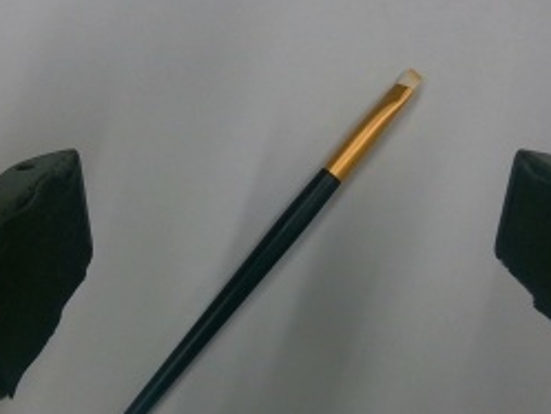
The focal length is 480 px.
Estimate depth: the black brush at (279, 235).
149 mm
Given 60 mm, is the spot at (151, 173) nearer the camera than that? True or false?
False
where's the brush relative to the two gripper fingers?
The brush is lying between the two gripper fingers.
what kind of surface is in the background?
plain, smooth grey surface
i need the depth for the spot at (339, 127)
152 mm
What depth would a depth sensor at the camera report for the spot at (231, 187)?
152 mm
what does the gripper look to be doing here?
It looks like the open gripper is lining up to pick up a thin brush.
